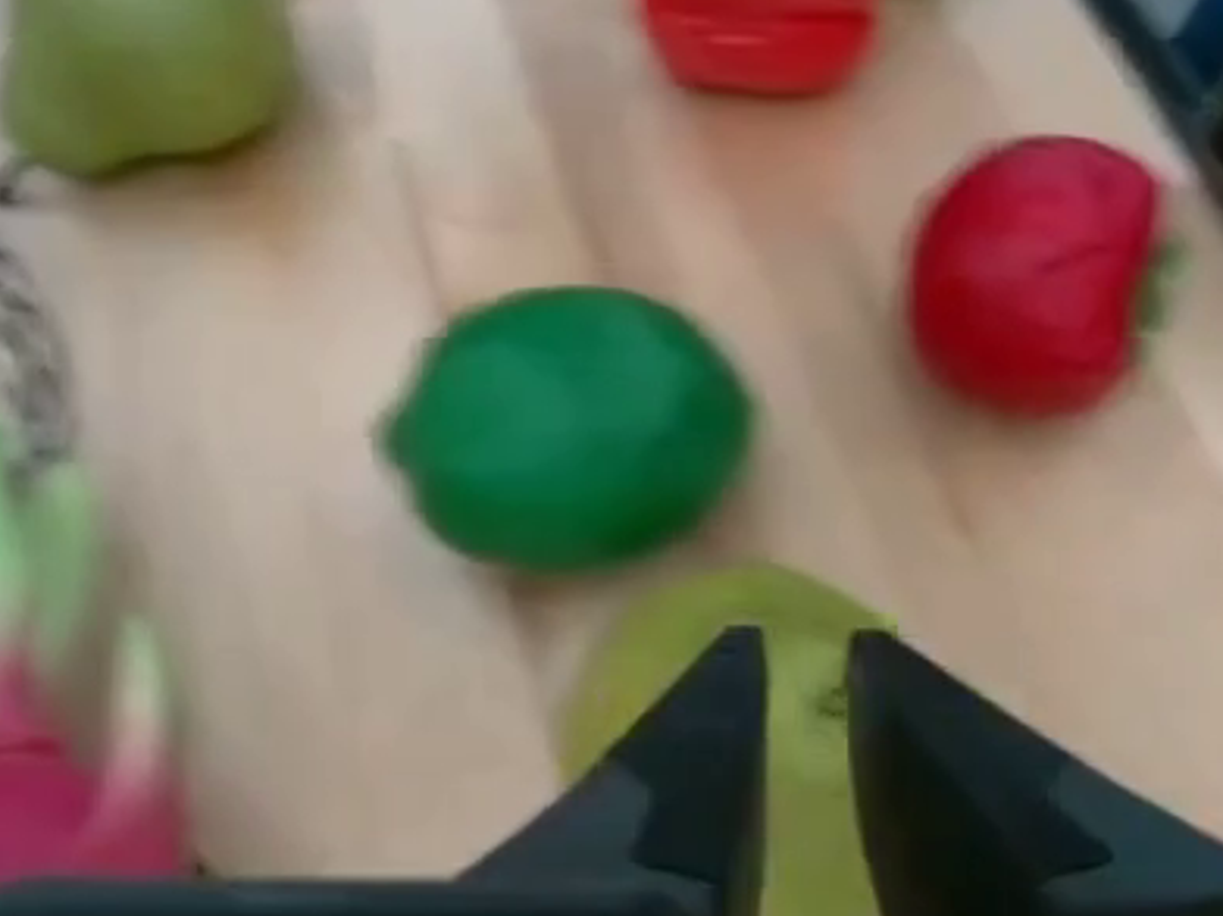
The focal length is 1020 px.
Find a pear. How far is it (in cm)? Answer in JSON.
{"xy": [151, 73], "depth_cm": 28.4}
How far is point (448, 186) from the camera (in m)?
0.316
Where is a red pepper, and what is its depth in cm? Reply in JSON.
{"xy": [1033, 236], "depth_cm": 23.0}
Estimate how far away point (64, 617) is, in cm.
22.8
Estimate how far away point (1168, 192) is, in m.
0.306
